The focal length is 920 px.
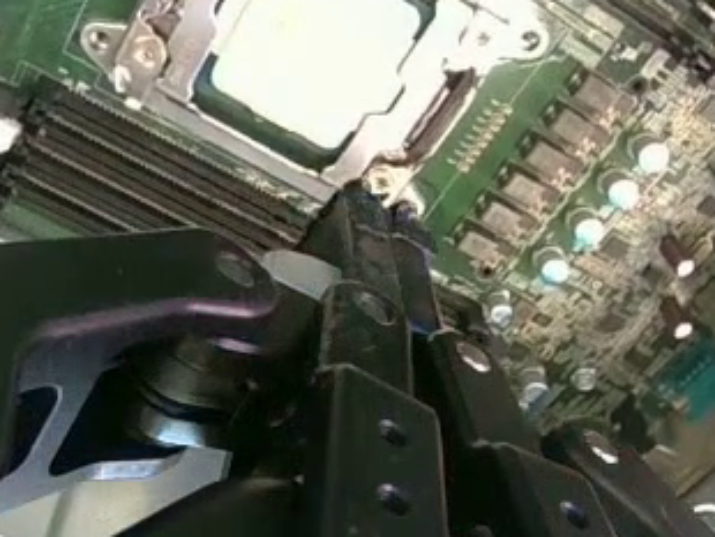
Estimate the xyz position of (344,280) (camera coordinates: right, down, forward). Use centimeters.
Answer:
(-0.2, 0.2, 12.3)

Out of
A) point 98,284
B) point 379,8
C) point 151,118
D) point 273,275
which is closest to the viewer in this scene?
point 98,284

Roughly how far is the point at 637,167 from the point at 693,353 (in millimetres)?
68

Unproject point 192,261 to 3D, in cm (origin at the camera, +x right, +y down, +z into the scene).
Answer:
(-1.9, -0.1, 10.6)

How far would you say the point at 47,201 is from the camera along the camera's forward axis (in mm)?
251

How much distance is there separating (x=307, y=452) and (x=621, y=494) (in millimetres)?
42

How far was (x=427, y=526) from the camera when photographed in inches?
3.15

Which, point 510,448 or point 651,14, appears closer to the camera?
point 510,448

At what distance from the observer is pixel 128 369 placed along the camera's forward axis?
10.4 cm

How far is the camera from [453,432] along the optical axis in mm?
108

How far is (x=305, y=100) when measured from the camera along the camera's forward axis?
0.765ft

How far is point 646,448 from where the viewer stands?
0.279 meters

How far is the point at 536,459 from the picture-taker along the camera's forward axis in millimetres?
101

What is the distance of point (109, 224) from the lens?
0.257 metres

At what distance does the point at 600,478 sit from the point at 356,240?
5.2 centimetres

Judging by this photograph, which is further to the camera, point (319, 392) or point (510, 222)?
point (510, 222)

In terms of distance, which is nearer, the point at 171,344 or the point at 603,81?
the point at 171,344

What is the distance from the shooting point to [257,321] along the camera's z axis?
0.349 ft

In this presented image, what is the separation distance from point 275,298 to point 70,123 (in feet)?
0.495

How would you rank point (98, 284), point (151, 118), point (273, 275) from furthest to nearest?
point (151, 118) > point (273, 275) > point (98, 284)

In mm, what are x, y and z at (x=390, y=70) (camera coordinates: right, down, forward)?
(8, -49, 230)

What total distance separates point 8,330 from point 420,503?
0.132ft

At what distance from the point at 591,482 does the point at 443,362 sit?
2.4cm
